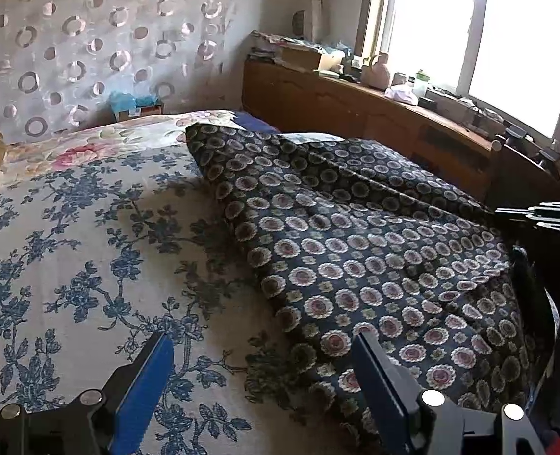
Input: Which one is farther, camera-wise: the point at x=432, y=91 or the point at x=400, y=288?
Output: That would be the point at x=432, y=91.
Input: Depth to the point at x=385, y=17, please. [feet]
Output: Somewhere near 5.6 feet.
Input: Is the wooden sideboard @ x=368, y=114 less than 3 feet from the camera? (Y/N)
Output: N.
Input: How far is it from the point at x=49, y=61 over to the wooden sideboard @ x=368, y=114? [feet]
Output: Around 6.5 feet.
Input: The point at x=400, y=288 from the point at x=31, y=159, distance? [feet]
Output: About 4.4 feet.
